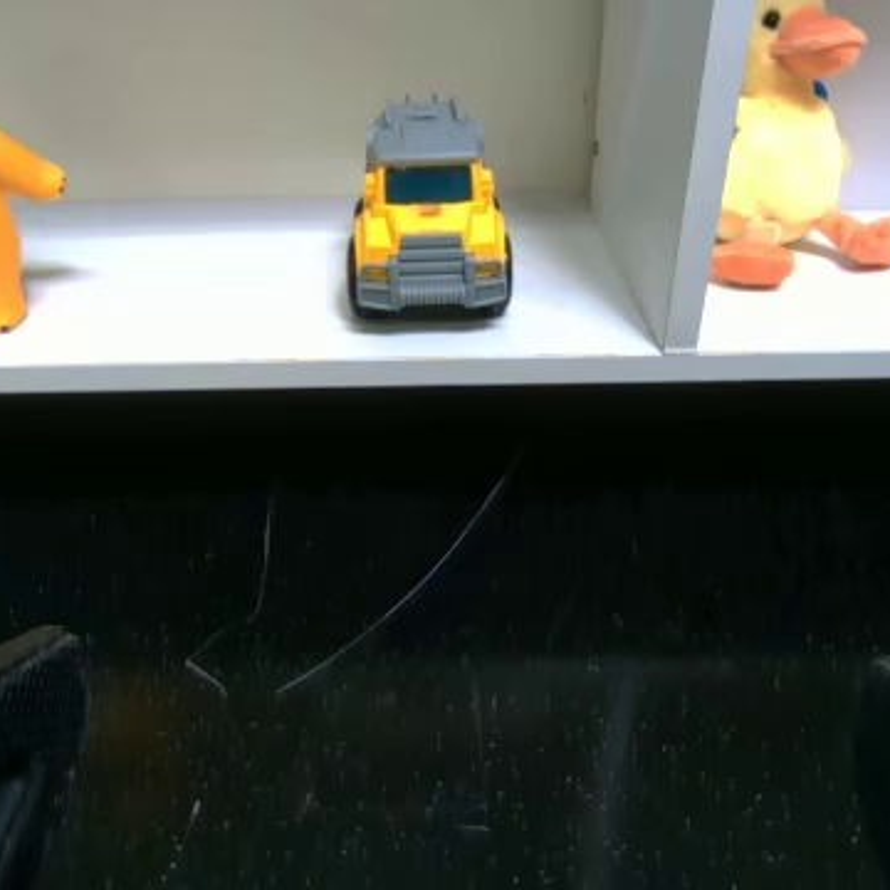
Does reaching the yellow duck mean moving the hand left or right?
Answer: Right.
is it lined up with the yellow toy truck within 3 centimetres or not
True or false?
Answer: True.
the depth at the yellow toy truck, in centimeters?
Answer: 28.6 centimetres.
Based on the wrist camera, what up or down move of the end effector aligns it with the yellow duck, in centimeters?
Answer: 3.0 centimetres up.
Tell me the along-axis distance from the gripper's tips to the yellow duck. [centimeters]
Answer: 29.5 centimetres.
